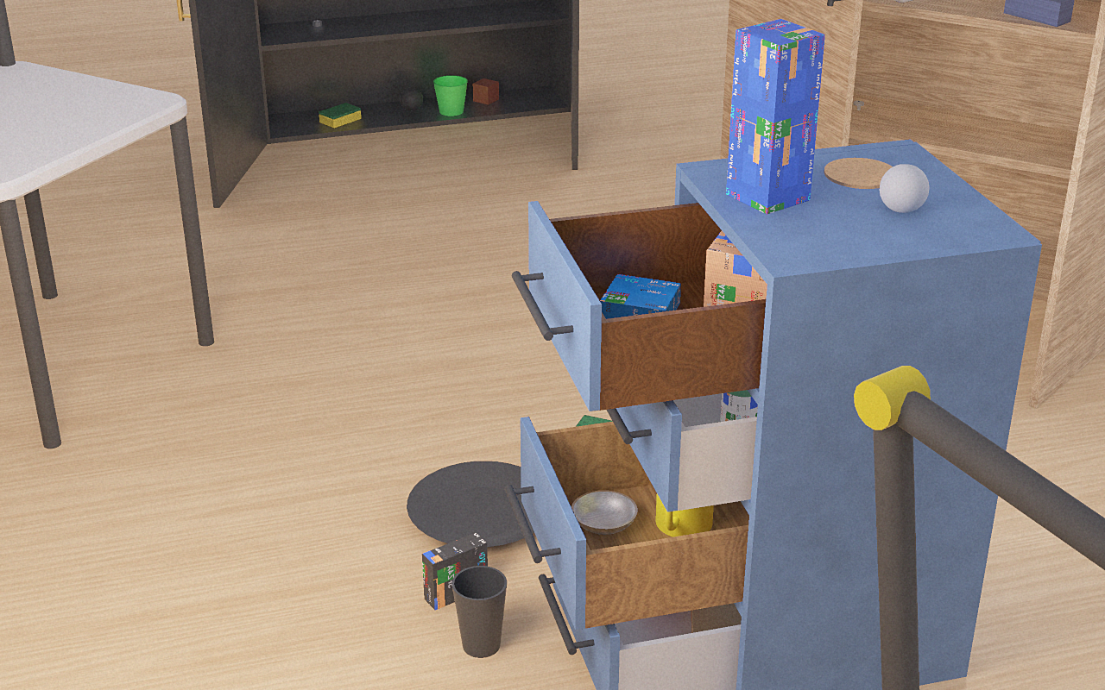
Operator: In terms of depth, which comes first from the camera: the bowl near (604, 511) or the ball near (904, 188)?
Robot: It's the ball.
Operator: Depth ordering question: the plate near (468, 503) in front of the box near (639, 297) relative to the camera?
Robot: No.
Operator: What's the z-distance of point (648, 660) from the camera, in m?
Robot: I'd estimate 1.85 metres.
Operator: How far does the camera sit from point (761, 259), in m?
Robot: Roughly 1.64 metres from the viewpoint.
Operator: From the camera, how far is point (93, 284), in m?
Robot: Roughly 2.94 metres from the viewpoint.
